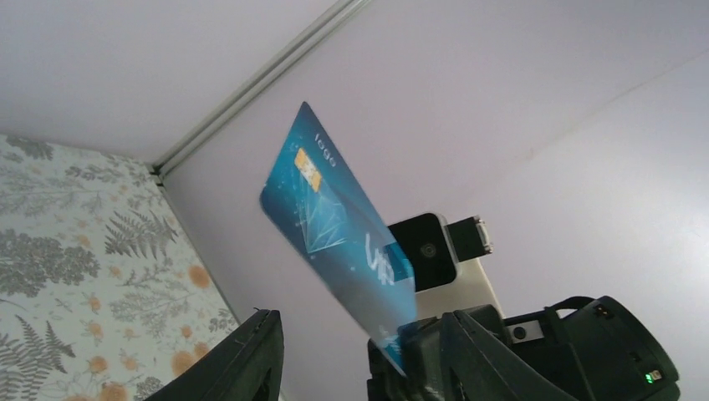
**How far is the thin blue rectangular plastic card at (334, 243) located from the spot at (429, 169)?**
22.7 in.

**Estimate how far from the lens the spot at (562, 286) is.**
23.3 in.

**The thin blue rectangular plastic card at (334, 243) is how far from the camera?**
3.8 in.

**I wonder if the spot at (446, 53) is further away from the camera than the spot at (470, 294). True or false?**
True.

**In terms of distance from the camera, does the spot at (310, 55) exceed the spot at (626, 63)? True or false?**
True.

**How far does the camera sit from the spot at (85, 357)?**
15.7 in.

